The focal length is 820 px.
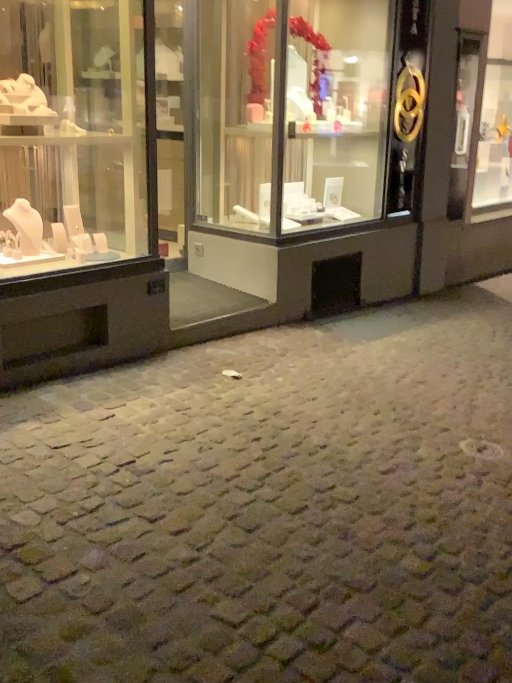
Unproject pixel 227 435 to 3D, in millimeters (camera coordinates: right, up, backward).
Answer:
(-120, -403, -3537)

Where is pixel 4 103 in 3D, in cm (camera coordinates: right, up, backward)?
(-121, 115, -396)

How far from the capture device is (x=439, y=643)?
225 centimetres

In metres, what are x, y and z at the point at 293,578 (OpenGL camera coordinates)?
(0.11, -0.72, -2.50)

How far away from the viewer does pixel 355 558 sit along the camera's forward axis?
264cm

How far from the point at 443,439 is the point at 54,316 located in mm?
1979

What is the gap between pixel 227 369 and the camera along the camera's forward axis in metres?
4.33

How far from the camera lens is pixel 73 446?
3.28 metres

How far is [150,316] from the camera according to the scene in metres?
4.49

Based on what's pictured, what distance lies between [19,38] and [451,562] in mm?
3388

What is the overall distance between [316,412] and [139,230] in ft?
4.59

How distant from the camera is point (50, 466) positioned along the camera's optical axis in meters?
3.10

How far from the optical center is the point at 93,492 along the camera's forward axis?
2915 millimetres

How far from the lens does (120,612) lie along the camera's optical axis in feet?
7.44

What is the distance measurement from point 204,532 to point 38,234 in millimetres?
2215

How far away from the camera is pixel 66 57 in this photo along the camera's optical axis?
14.5ft

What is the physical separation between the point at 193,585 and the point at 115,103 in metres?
2.82
